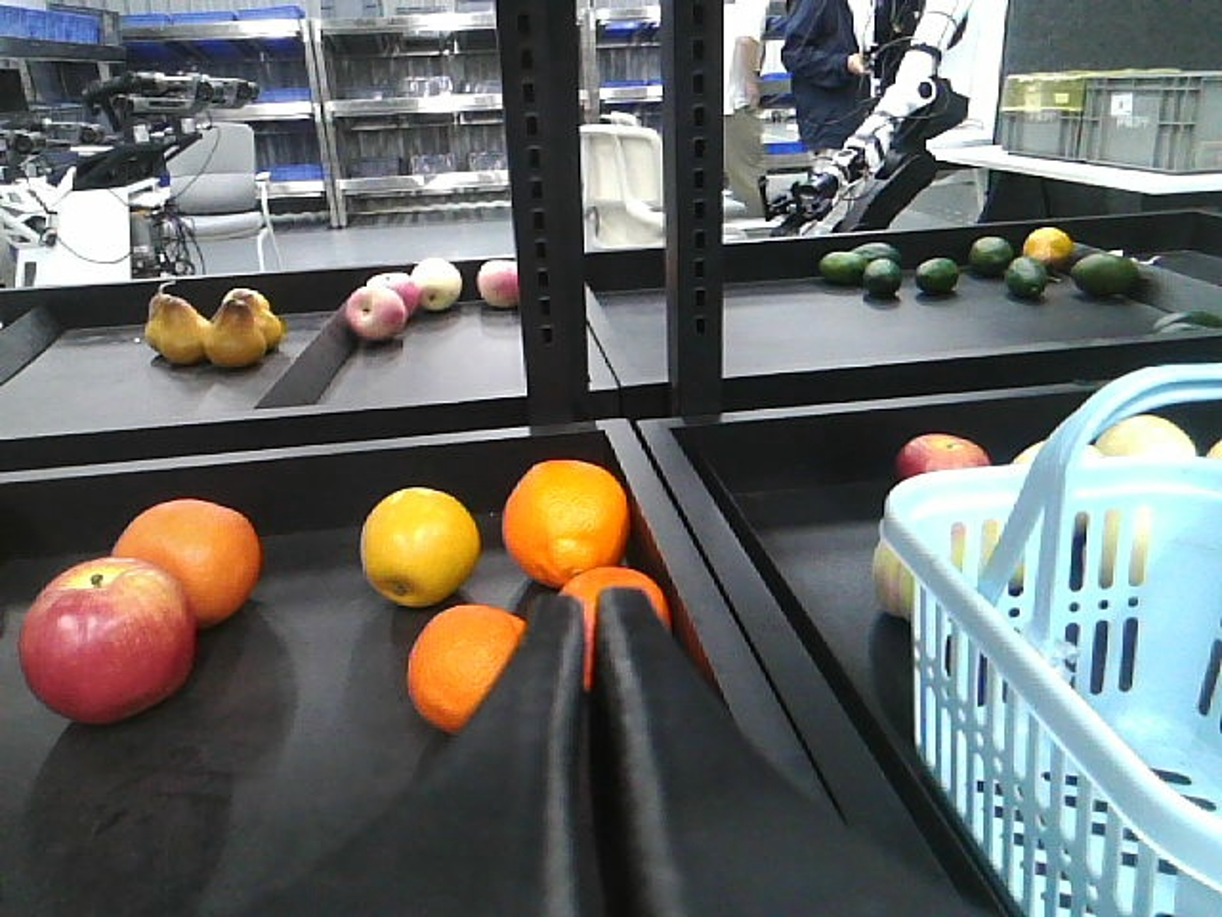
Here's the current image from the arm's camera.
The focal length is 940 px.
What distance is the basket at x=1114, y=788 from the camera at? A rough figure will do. 11 inches
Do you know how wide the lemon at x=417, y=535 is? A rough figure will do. 3 inches
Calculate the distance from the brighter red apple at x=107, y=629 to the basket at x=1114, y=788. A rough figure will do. 20 inches
